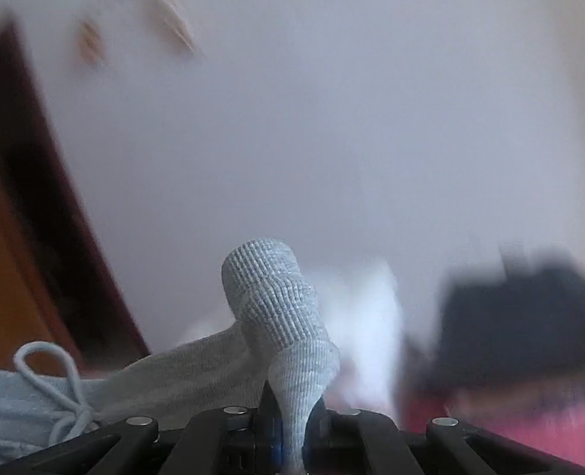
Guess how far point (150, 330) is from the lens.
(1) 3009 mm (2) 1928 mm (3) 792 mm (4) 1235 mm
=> 2
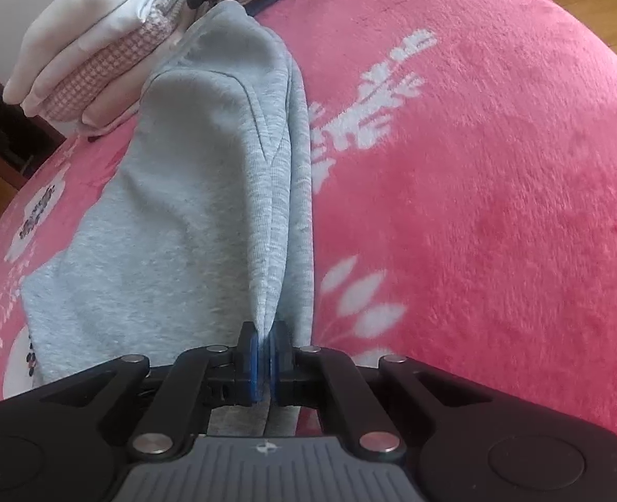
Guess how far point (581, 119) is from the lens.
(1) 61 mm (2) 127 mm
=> 2
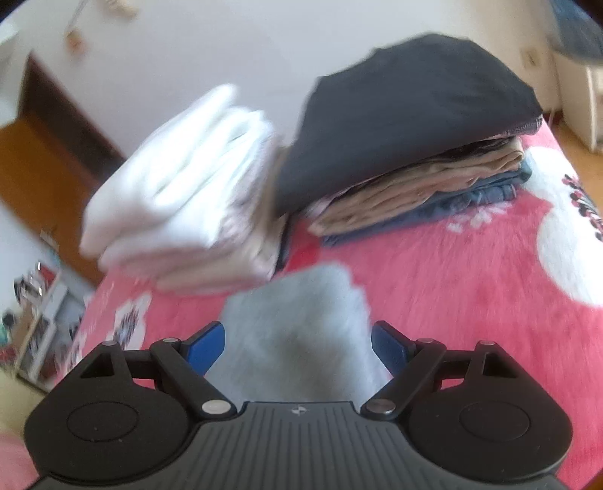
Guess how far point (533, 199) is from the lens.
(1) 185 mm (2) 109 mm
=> 1
